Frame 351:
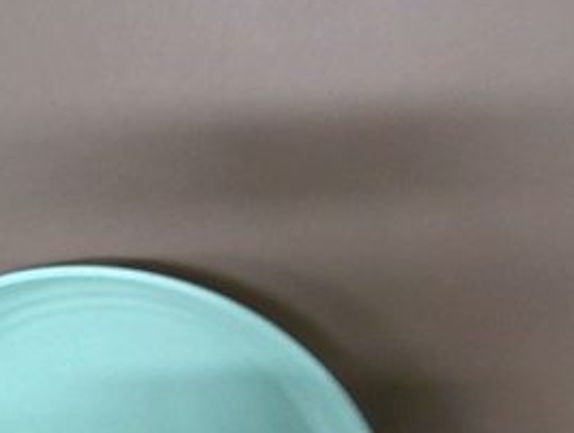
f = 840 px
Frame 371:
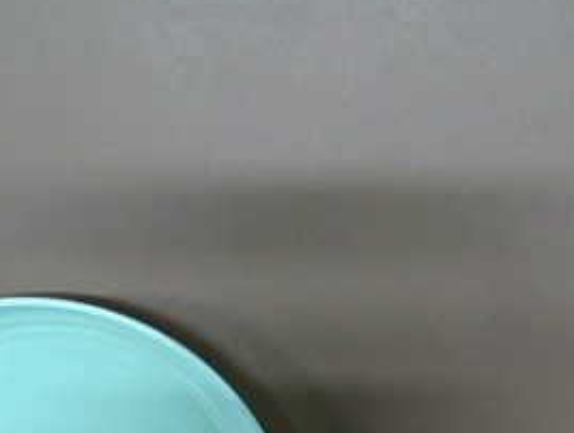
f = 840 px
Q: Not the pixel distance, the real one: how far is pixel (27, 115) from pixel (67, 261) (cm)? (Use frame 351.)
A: 4.9 cm
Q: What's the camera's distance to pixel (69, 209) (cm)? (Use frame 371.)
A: 33.3 cm
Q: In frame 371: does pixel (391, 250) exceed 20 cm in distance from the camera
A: yes
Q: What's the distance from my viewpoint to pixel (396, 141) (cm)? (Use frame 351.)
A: 26.9 cm
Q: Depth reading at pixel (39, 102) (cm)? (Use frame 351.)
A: 27.3 cm
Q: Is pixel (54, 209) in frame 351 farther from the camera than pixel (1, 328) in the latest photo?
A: no
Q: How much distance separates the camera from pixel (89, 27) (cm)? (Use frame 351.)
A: 26.7 cm
